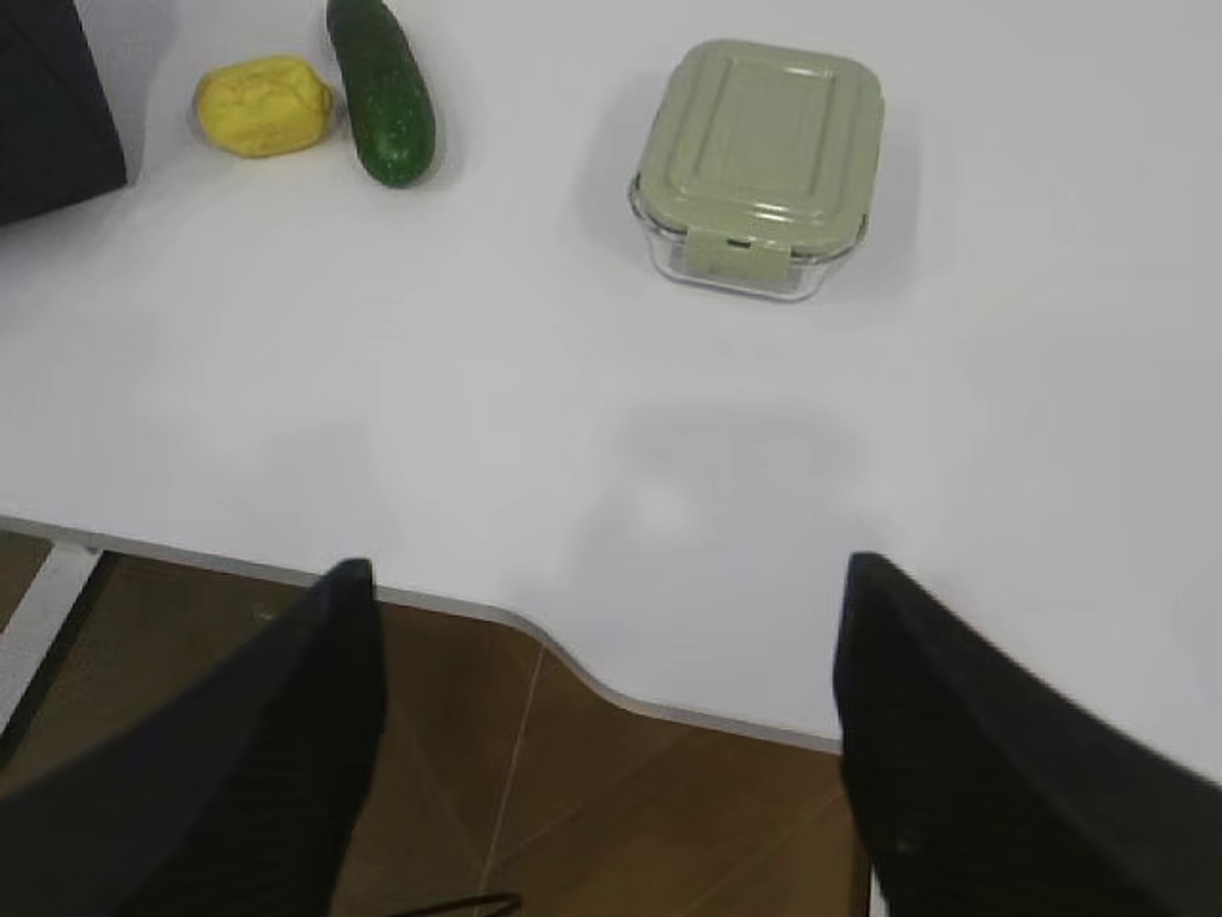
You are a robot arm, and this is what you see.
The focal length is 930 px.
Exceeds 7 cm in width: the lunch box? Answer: yes
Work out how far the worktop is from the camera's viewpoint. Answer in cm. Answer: I'd say 42.3 cm.
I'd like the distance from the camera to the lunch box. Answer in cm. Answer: It's roughly 42.2 cm from the lens.
